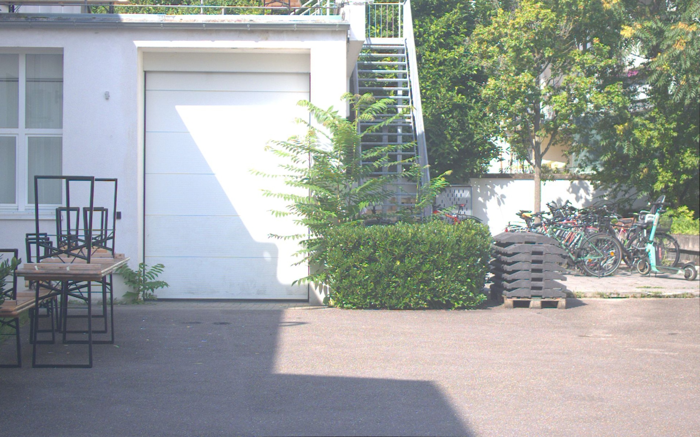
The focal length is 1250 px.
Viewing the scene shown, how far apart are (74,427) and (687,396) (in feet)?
15.2

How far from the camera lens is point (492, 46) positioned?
2435 centimetres

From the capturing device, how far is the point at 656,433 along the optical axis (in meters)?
7.88

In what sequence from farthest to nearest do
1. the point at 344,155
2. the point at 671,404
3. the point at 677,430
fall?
the point at 344,155
the point at 671,404
the point at 677,430

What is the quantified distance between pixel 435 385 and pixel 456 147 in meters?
18.8

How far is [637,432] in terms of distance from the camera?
312 inches

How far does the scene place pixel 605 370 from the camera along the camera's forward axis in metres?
10.8

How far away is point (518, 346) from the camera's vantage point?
41.2ft

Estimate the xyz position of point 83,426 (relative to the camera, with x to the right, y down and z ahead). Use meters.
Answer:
(-1.64, 1.32, 7.78)

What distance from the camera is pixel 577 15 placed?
79.5ft

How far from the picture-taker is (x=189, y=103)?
1844cm

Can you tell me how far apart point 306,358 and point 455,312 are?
493 cm

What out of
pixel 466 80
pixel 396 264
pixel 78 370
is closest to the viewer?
pixel 78 370

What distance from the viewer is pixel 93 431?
300 inches

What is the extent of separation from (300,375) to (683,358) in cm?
402

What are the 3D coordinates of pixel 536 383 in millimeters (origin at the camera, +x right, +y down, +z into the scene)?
(1504, 1346, 9962)

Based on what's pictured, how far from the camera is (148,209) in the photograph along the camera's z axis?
17.7m

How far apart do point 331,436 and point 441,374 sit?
9.43ft

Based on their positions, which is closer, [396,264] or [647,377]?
[647,377]

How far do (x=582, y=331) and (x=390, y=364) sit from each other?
160 inches

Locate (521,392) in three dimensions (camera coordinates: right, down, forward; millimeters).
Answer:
(1324, 1347, 9502)

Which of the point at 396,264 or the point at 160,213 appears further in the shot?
the point at 160,213
